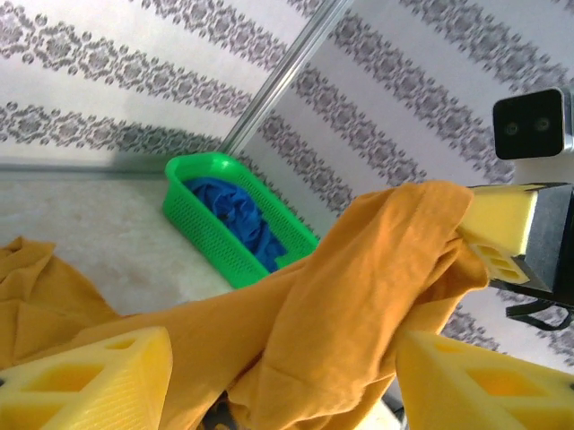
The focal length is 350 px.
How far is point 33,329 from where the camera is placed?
0.373 m

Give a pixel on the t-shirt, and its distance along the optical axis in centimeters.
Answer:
(359, 296), 17.2 centimeters

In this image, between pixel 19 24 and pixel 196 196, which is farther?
pixel 196 196

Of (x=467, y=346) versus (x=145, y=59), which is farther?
(x=145, y=59)

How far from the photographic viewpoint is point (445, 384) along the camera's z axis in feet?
0.224

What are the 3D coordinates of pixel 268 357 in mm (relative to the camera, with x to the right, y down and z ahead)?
(-6, 71, 178)

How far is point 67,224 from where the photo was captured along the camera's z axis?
53.6cm

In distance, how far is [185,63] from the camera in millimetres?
637

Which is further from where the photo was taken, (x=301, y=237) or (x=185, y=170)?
(x=301, y=237)

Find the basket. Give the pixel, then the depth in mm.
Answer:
(199, 222), 642 mm

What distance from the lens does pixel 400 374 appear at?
3.65 inches

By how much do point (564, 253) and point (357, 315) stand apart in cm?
12.4

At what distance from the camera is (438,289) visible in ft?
0.597

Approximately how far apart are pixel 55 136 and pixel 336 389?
2.003 feet

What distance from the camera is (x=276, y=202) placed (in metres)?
0.833

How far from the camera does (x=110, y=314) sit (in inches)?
18.25

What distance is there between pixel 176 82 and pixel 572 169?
0.624 m

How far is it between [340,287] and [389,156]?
2.026ft

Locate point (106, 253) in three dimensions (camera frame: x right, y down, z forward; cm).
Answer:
(-27.1, 5.4, 54.4)
